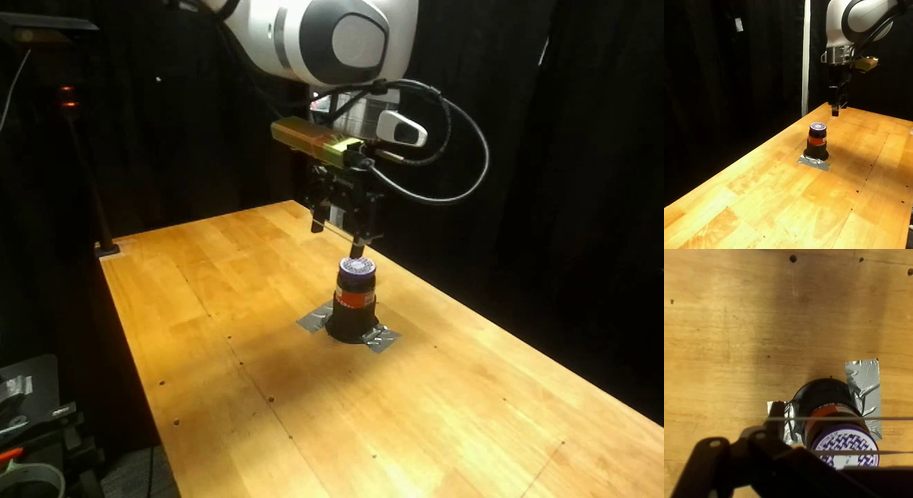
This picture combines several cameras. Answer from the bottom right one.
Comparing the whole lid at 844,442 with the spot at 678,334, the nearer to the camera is the whole lid at 844,442.
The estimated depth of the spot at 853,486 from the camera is 7.3 cm.
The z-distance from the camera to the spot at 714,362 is 35.5 cm.
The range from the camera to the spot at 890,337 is 34.9 cm.
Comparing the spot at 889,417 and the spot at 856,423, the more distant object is the spot at 889,417.
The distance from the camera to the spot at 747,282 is 33.6 cm.
